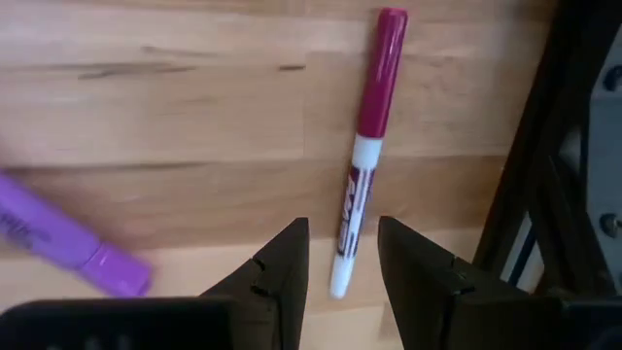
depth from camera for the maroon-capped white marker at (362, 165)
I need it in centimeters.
The maroon-capped white marker at (362, 165) sits about 13.6cm away.
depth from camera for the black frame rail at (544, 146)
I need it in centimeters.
The black frame rail at (544, 146) sits about 13.5cm away.
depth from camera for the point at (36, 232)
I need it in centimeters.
The point at (36, 232) sits about 11.6cm away.
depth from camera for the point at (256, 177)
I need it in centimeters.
The point at (256, 177) sits about 14.1cm away.
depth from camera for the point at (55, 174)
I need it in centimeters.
The point at (55, 174) sits about 12.6cm away.
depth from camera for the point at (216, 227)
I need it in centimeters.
The point at (216, 227) sits about 15.0cm away.
